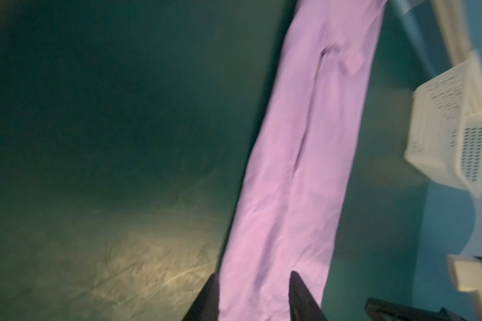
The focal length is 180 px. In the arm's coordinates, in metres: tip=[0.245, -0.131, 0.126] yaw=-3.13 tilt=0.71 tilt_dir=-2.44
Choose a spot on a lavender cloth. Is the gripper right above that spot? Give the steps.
Lavender cloth: at (284, 228)
Going straight down, the gripper lands at: (191, 218)
Error right in the image ≈ 0.126 m
Error up in the image ≈ -0.031 m
Image right, in the arm's axes = (cos(yaw), sin(yaw)) = (cos(-3.13), sin(-3.13)) = (-1.000, -0.012)
Image up, in the arm's axes = (-sin(yaw), cos(yaw)) = (0.012, -1.000)
Move = error right × image right + error up × image up = 0.126 × (-1.000, -0.012) + (-0.031) × (0.012, -1.000) = (-0.126, 0.029) m
Goal = tip + move = (0.245, -0.131) + (-0.126, 0.029) = (0.119, -0.102) m
Length of the move = √((-0.126)² + 0.029²) = 0.129 m
Lined up (within 0.02 m)? 0.129 ≥ 0.02, so no
